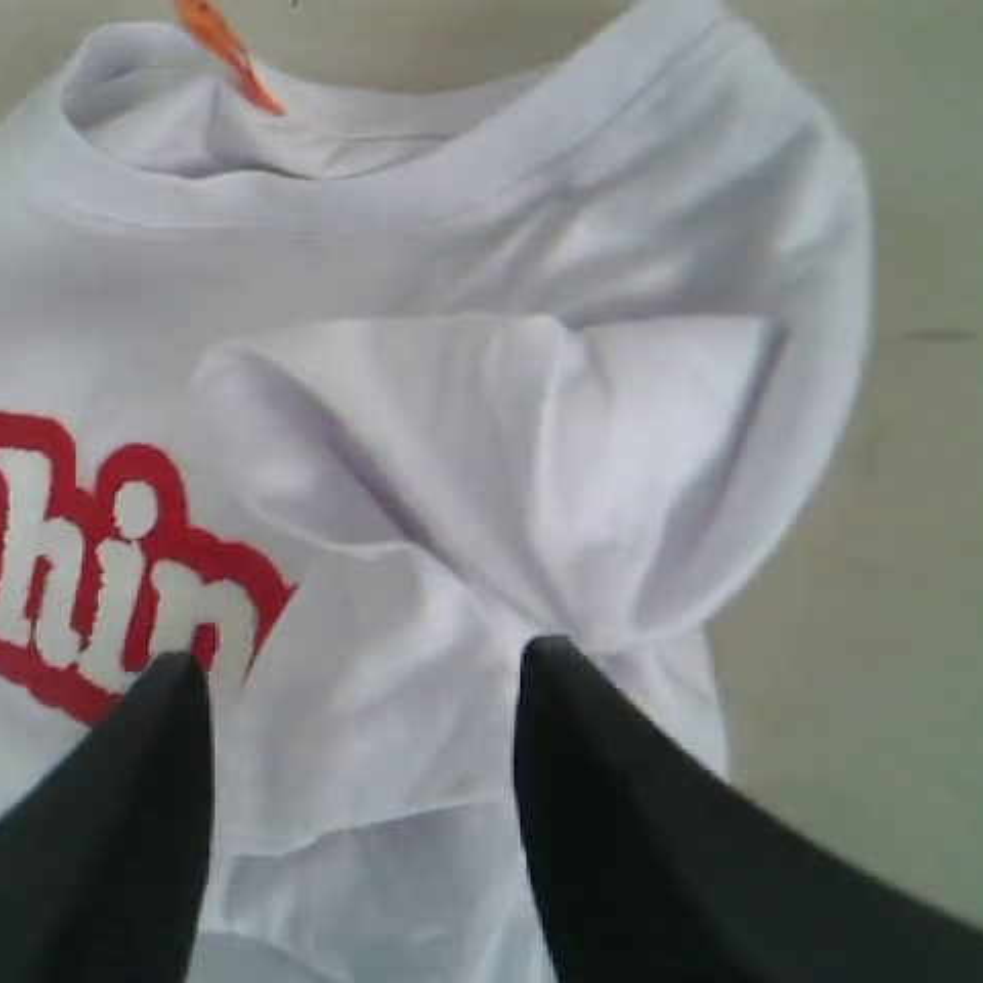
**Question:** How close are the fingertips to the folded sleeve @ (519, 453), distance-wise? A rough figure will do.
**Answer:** About 3 in.

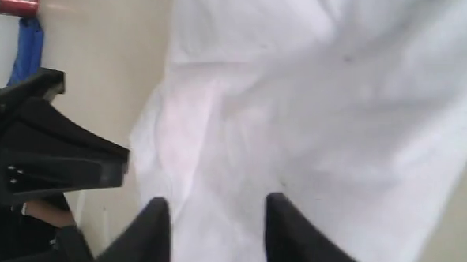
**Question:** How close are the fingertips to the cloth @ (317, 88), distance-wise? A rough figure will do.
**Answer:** About 5 in.

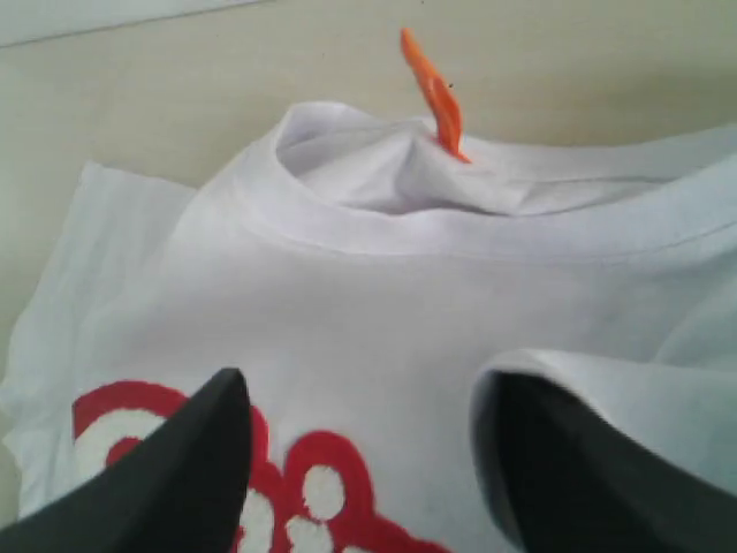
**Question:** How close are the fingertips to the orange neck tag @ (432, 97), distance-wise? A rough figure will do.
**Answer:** About 3 in.

